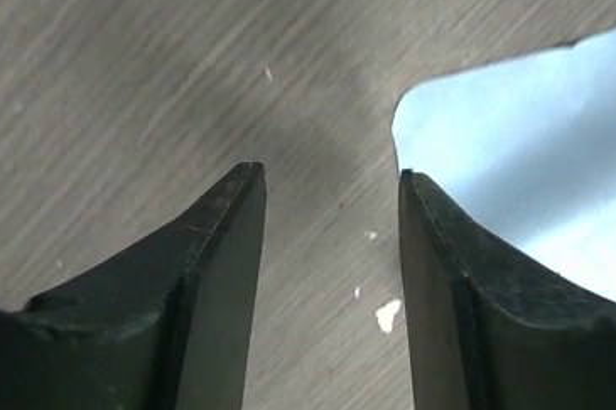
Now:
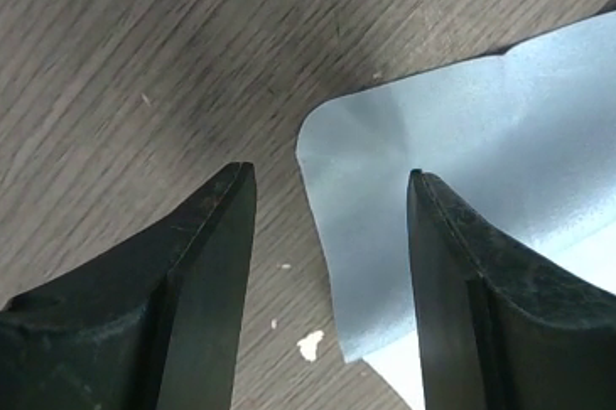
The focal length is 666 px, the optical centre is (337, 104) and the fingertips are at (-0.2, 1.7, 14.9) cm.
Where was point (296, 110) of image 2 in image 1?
[396, 88]
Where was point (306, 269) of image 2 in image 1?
[390, 238]
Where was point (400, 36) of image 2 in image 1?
[488, 27]
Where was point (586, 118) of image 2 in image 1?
out of view
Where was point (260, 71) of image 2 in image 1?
[368, 52]
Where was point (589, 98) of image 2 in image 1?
out of view
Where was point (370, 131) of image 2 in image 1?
[456, 111]
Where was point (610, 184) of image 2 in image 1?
out of view
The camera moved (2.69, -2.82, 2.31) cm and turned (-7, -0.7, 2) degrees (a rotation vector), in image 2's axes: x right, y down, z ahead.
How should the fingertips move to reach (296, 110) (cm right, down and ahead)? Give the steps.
In image 1: (396, 88)
Lens distortion: small
Without the rotation = (396, 88) rotated by (7, 0.7, -2) degrees = (403, 4)
Disparity in x = 403 - 296 = 107 px
Pixels from centre = 403 - 337 = 66 px
Depth = (focal length × move right - pixels from centre × move ahead) / disparity = (666 × 2.69 - 66 × 2.31) / 107 = (1791.54 - 152.46) / 107 = 1639.08 / 107 = 15.3 cm
Right of the camera = (x - centre x) × depth / focal length = (296 - 337) × 15.3 / 666 = -0.9 cm
Down from the camera = (y - centre y) × depth / focal length = (110 - 104) × 15.3 / 666 = 0.1 cm
Offset = (right, down, depth) - fingertips = (-0.9, 0.1, 15.3) - (-0.2, 1.7, 14.9) = (-0.7, -1.6, 0.4) cm
If I closed now, would that point be between the fingertips? maybe
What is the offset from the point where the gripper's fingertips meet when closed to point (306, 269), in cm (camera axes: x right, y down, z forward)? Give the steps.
In image 1: (390, 238)
Lens distortion: small
Without the rotation = (390, 238) rotated by (7, 0.7, -2) degrees = (400, 153)
Disparity in y = 153 - 269 = -116 px
Pixels from centre = 153 - 104 = 49 px
Depth = (focal length × move down - pixels from centre × move ahead) / disparity = (666 × (-2.82) - 49 × 2.31) / (-116) = (-1878.12 - 113.19) / (-116) = -1991.31 / (-116) = 17.2 cm
Right of the camera = (x - centre x) × depth / focal length = (306 - 337) × 17.2 / 666 = -0.8 cm
Down from the camera = (y - centre y) × depth / focal length = (269 - 104) × 17.2 / 666 = 4.3 cm
Offset = (right, down, depth) - fingertips = (-0.8, 4.3, 17.2) - (-0.2, 1.7, 14.9) = (-0.6, 2.6, 2.3) cm
If I closed now, would that point be between the fingertips? no
